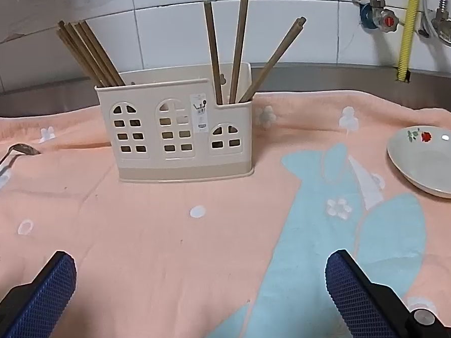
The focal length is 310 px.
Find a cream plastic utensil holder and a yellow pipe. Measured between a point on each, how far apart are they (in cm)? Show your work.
Cream plastic utensil holder: at (164, 123), depth ≈ 37.8 cm
Yellow pipe: at (407, 51), depth ≈ 40.8 cm
Difference across the image ≈ 41.8 cm
Depth difference = 40.8 − 37.8 = 3.0 cm
Straight-line distance = √(difference across the image² + depth difference²) = √(41.8² + 3.0²) = 41.9 cm
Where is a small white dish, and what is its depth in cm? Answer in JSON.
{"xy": [438, 159], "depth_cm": 37.8}
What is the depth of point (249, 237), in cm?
32.8
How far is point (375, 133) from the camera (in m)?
0.456
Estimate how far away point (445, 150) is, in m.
0.385
